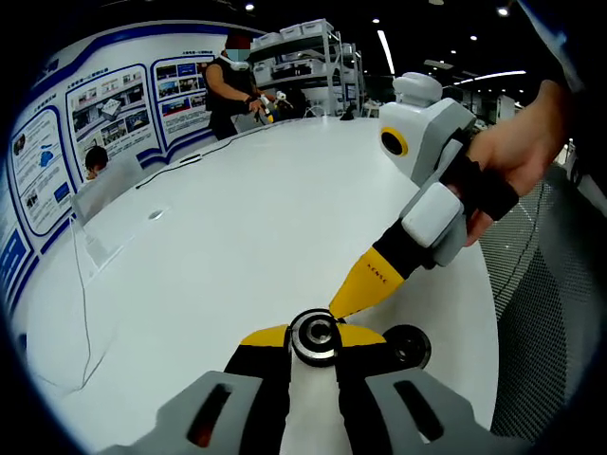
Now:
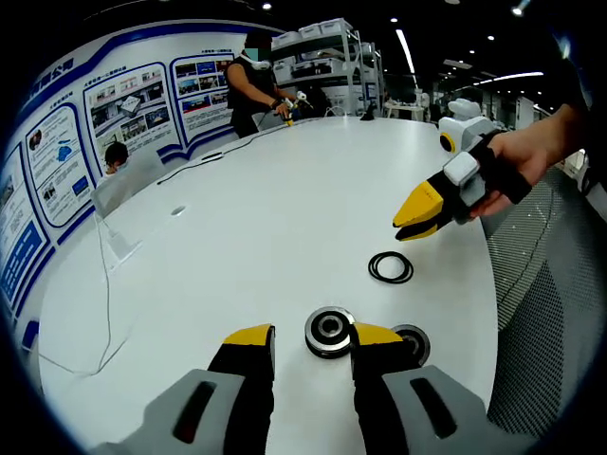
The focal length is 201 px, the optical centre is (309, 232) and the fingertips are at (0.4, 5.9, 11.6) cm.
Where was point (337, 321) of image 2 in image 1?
[327, 325]
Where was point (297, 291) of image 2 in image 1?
[280, 294]
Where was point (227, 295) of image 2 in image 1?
[207, 301]
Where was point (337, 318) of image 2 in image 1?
[326, 322]
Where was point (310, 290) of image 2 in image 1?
[295, 293]
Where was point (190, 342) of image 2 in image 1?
[173, 354]
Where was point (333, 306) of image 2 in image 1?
[321, 309]
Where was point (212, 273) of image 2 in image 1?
[191, 278]
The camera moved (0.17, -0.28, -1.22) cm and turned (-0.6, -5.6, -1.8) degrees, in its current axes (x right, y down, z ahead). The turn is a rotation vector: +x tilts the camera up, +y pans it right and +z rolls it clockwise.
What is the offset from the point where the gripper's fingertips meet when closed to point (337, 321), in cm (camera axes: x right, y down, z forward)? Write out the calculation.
In image 1: (327, 325)
Lens distortion: small
Corrected for the turn = (327, 325) rotated by (0.6, 5.6, 1.8) degrees = (344, 324)
Disparity in x = 344 − 337 = 7 px, too small to triangulate
Depth by eye ≈ 14.9 cm
Right of the camera ≈ 2.2 cm
Down from the camera ≈ 7.1 cm
Offset = (right, down, depth) − fingertips = (2.2, 7.1, 14.9) − (0.4, 5.9, 11.6) = (1.8, 1.2, 3.3) cm
Is that point where the fingertips would close? no
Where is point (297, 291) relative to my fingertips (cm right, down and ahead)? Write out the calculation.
In image 1: (280, 294)
Lens distortion: small
Corrected for the turn = (280, 294) rotated by (0.6, 5.6, 1.8) degrees = (298, 290)
Disparity in x = 298 − 297 = 1 px, too small to triangulate
Depth by eye ≈ 20.4 cm
Right of the camera = (x − centre x) × depth / focal length = (297 − 309) × 20.4 / 201 = -1.2 cm
Down from the camera = (y − centre y) × depth / focal length = (291 − 232) × 20.4 / 201 = 6.0 cm
Offset = (right, down, depth) − fingertips = (-1.2, 6.0, 20.4) − (0.4, 5.9, 11.6) = (-1.6, 0.1, 8.8) cm
Is that point where the fingertips would close? no
